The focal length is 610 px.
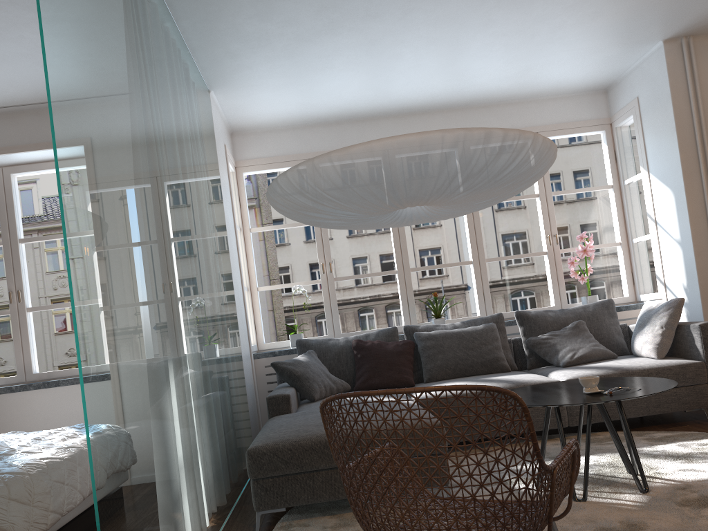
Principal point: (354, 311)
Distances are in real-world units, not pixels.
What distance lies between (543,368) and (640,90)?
8.22 ft

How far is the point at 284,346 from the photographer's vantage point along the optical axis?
17.8 feet

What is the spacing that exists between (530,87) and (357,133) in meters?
1.56

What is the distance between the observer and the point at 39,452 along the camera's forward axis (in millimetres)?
2816

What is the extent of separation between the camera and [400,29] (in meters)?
3.96

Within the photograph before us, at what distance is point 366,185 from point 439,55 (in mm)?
2303

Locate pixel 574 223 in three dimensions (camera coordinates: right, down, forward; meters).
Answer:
(18.75, -7.48, 52.07)

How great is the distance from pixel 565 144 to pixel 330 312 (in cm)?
5242

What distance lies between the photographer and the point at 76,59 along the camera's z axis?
6.08 feet

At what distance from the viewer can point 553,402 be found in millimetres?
2681

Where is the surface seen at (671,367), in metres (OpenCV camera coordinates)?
(2.08, 0.37, 4.00)

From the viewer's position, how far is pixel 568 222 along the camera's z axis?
52256mm

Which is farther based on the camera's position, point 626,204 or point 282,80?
point 626,204

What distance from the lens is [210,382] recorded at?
10.6 feet

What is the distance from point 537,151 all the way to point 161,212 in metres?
1.66

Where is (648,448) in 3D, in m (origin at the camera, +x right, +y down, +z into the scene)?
(1.68, 0.78, 3.49)

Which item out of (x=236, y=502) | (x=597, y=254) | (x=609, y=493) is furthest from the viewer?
(x=597, y=254)

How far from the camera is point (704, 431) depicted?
378 centimetres

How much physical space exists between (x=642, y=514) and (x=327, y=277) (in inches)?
138

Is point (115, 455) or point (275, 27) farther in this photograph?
point (275, 27)

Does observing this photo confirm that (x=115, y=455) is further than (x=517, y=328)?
No

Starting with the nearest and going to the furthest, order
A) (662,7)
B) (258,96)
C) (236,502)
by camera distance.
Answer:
(236,502) < (662,7) < (258,96)

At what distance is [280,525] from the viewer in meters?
2.94
